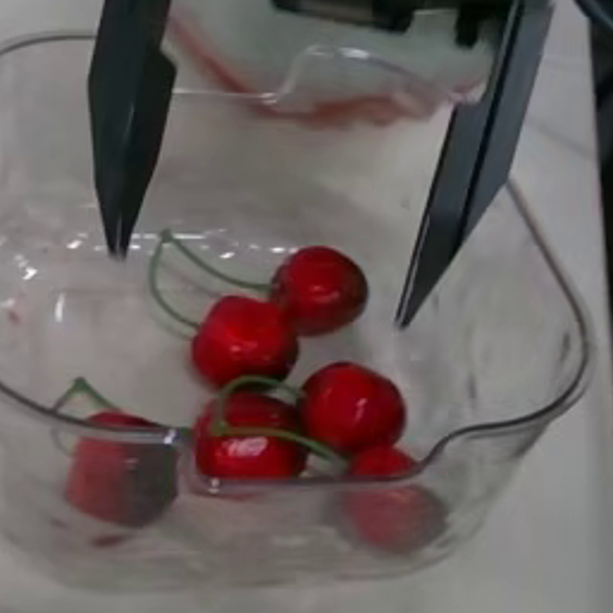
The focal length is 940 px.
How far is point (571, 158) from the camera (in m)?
0.406
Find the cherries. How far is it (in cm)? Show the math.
Location: (249, 339)
Endpoints: (192, 343), (296, 343)
Size in the image = 296 - 192 = 104 px
True size ~ 3.1 cm
Distance from the camera = focal length * true size / size in the image = 940 * 3.1 / 104 = 28.0 cm
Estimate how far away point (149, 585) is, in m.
0.240
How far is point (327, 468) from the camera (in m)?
0.265
